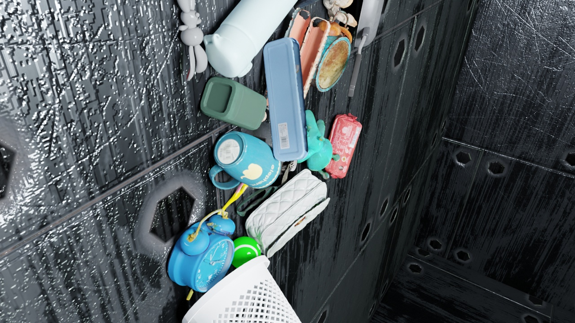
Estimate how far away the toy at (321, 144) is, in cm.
96.1
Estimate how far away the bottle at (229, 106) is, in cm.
65.6
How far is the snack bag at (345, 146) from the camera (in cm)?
107.4
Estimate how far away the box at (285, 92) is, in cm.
70.2
